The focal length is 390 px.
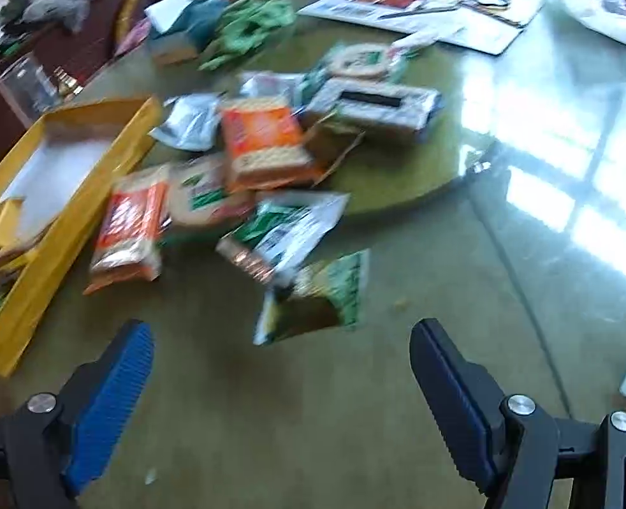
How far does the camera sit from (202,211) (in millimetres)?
277

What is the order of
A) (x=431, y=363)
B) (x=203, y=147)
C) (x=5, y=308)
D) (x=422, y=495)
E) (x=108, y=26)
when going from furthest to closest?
(x=108, y=26), (x=203, y=147), (x=5, y=308), (x=422, y=495), (x=431, y=363)

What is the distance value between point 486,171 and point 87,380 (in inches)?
11.95

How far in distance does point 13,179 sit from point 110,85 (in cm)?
22.4

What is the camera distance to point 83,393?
7.6 centimetres

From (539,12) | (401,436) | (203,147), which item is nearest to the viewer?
(401,436)

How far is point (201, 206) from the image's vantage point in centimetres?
28.0

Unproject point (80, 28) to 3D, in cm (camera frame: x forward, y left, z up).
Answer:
(104.0, 81.9, 79.5)

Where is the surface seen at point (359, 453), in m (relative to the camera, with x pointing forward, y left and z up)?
(0.208, -0.029, -0.117)

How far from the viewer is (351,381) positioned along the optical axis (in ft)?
0.769

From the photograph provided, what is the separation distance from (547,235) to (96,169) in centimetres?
37.5

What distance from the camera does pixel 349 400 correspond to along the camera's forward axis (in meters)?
0.228

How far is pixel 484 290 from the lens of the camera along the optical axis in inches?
9.69

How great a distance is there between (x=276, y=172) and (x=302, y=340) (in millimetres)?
117

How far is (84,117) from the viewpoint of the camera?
0.408 meters

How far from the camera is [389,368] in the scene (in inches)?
9.21

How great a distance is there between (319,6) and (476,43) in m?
0.261

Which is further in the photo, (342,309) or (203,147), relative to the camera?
(203,147)

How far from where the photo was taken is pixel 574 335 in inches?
8.28

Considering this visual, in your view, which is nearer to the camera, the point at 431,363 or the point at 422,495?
the point at 431,363

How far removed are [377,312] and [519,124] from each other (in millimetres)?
215

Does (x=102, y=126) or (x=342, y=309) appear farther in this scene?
(x=102, y=126)

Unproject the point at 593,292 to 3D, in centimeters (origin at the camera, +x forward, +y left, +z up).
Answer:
(22.0, -19.5, -3.0)
